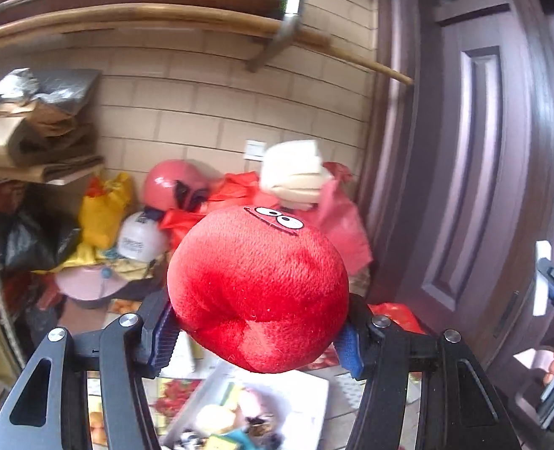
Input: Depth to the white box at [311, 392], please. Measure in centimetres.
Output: ~50.8 centimetres
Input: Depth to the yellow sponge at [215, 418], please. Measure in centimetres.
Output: ~37.0 centimetres
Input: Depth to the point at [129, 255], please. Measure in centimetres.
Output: ~81.1 centimetres
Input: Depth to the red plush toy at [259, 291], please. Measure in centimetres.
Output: ~6.7 centimetres
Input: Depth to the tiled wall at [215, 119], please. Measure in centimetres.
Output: ~98.8 centimetres
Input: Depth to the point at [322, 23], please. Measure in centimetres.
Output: ~96.2 centimetres
